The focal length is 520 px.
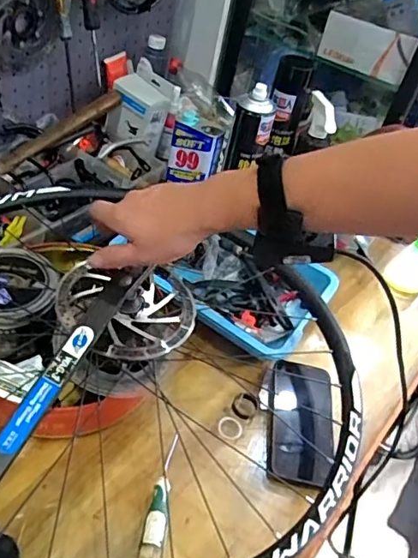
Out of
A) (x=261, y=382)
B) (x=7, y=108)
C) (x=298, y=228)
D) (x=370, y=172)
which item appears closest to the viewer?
(x=370, y=172)

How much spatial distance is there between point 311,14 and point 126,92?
0.379 meters

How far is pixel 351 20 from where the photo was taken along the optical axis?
36.15 inches

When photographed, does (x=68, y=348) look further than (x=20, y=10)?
No

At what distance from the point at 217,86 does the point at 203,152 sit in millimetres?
309

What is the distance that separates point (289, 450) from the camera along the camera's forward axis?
0.664 meters

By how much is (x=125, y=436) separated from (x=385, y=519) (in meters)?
1.141

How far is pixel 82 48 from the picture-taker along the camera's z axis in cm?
92.2

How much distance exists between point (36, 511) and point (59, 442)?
0.253ft

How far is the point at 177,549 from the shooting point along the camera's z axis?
578 mm

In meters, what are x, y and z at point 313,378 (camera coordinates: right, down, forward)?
(0.143, 0.136, 0.744)

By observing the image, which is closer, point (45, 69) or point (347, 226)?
point (347, 226)

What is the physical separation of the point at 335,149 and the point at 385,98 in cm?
80.9

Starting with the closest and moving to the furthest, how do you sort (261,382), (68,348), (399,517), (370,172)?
(370,172) < (68,348) < (261,382) < (399,517)

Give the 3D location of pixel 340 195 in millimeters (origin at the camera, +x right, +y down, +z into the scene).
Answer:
(94, -62, 380)

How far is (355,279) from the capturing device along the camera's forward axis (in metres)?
0.935

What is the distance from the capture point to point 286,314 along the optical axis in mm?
817

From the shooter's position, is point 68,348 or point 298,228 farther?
point 68,348

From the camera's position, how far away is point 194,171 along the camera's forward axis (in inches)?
36.40

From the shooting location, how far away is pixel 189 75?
1114mm

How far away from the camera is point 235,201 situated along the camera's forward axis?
424mm

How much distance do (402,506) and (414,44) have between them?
1243 mm

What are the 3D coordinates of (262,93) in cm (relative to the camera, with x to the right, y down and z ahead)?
(8.3, -29.6, 80.8)
